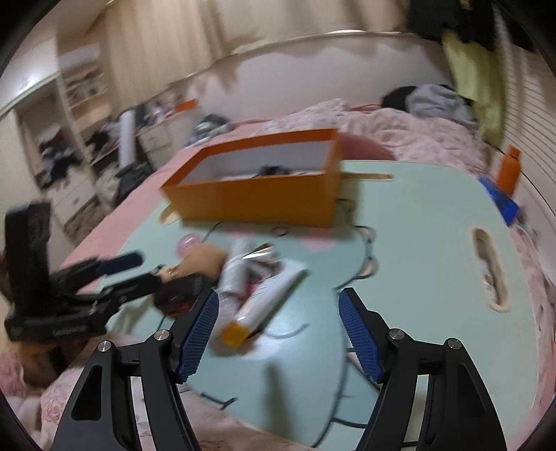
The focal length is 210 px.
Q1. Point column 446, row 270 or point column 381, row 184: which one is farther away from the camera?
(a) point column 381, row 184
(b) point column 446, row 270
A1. (a) point column 381, row 184

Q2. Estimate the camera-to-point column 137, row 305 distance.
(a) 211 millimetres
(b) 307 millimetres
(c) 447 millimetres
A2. (a) 211 millimetres

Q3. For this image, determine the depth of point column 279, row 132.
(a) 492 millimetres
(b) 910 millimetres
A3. (b) 910 millimetres

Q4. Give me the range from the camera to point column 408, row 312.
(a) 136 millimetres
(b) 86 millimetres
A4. (a) 136 millimetres

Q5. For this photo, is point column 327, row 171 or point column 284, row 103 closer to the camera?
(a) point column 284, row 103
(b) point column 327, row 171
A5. (b) point column 327, row 171

